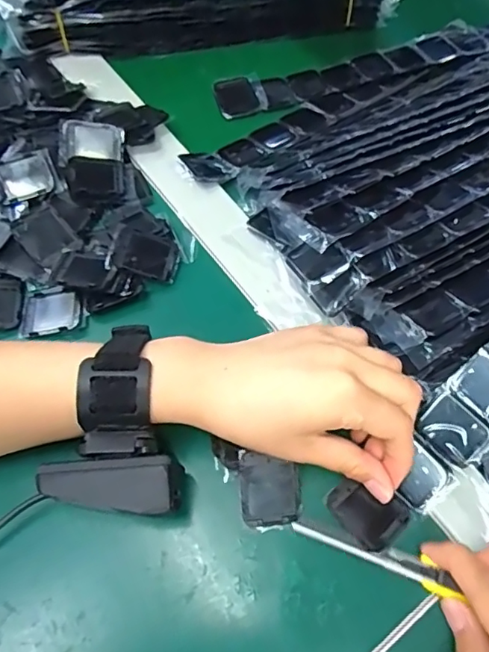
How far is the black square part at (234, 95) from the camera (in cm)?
46.2
